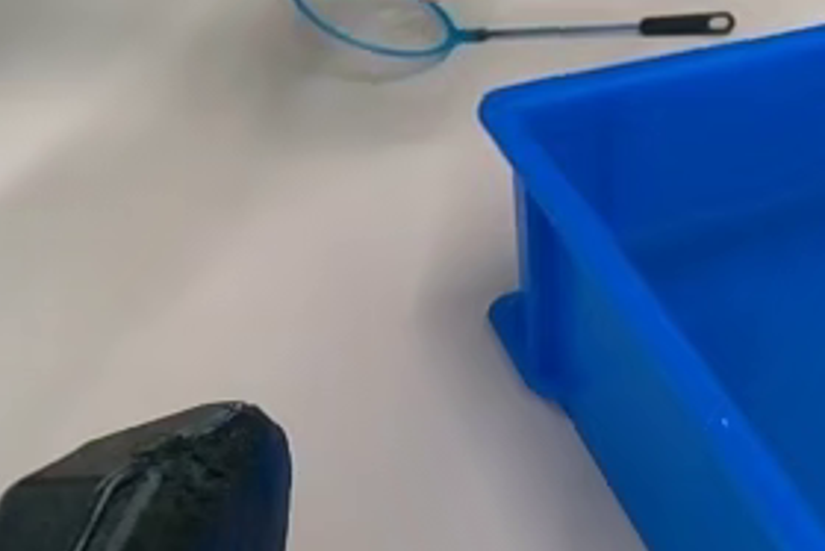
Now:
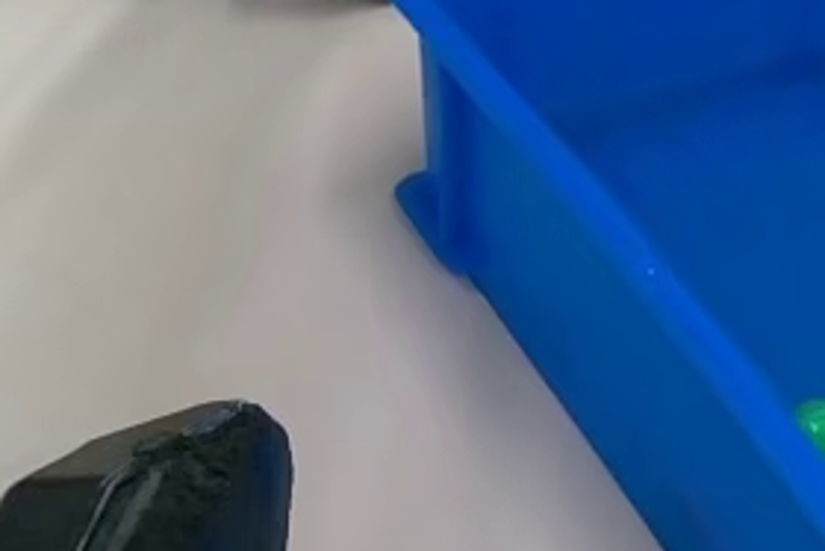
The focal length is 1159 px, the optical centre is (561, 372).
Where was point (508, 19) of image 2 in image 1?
[605, 141]
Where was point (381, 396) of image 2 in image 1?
[456, 526]
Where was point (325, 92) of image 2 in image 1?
[429, 207]
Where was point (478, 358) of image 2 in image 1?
[560, 490]
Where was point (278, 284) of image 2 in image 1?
[363, 403]
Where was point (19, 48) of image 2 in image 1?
[140, 158]
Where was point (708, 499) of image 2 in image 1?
out of view
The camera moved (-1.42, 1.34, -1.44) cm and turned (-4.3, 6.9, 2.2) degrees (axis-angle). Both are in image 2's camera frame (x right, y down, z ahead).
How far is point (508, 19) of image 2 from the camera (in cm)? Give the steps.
Match in image 1: (605, 141)
Lens distortion: small
With the camera's turn undone = (605, 141) rotated by (4.3, -6.9, -2.2) degrees = (454, 49)
Shift in x = 454 − 508 = -54 px
Pixels from centre = 454 − 561 = -107 px
Depth = (focal length × move right − pixels from centre × move ahead) / shift = (1159 × (-1.42) − (-107) × (-1.44)) / (-54) = (-1645.78 − 154.08) / (-54) = -1799.86 / (-54) = 33.3 cm
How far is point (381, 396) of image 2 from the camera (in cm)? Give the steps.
Match in image 1: (456, 526)
Lens distortion: small
With the camera's turn undone = (456, 526) rotated by (4.3, -6.9, -2.2) degrees = (319, 447)
Shift in x = 319 − 381 = -62 px
Pixels from centre = 319 − 561 = -242 px
Depth = (focal length × move right − pixels from centre × move ahead) / shift = (1159 × (-1.42) − (-242) × (-1.44)) / (-62) = (-1645.78 − 348.48) / (-62) = -1994.26 / (-62) = 32.2 cm
